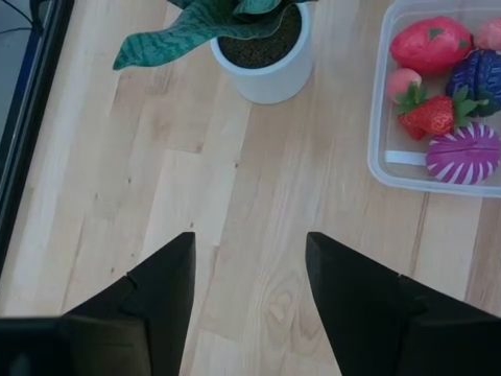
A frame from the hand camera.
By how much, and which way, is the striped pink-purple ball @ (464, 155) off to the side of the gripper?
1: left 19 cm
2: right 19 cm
2

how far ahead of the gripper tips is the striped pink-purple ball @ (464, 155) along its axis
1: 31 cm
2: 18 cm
2

